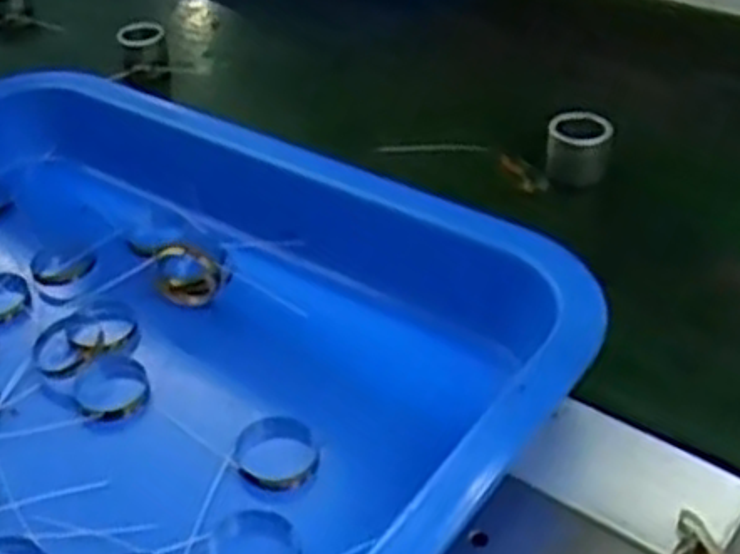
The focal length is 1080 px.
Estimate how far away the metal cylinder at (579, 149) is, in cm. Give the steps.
Opposite edges: (579, 110), (579, 188)
Actual size ≈ 3.3 cm
Apparent size = 188 − 110 = 78 px
Distance = focal length × actual size ÷ apparent size = 1080 × 3.3 ÷ 78 = 45.7 cm
